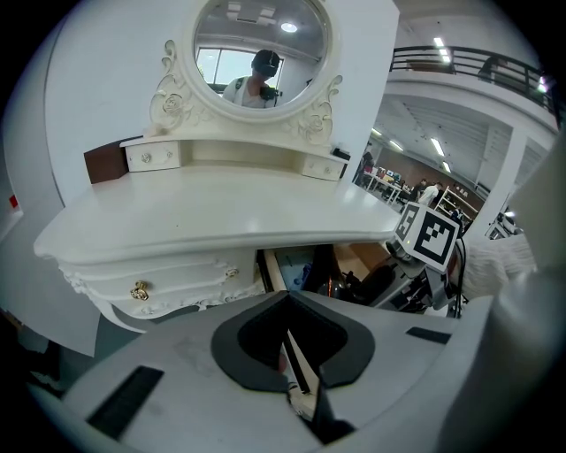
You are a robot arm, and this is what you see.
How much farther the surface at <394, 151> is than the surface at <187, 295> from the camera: 312.4 centimeters.
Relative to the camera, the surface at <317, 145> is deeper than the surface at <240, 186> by 21.4 centimeters.
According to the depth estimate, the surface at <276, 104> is 37.0 centimeters from the camera.
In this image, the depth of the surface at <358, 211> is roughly 30.3 centimeters.
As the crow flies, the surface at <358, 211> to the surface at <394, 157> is 514.0 centimeters.
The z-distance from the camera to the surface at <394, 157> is 341.0 centimeters.
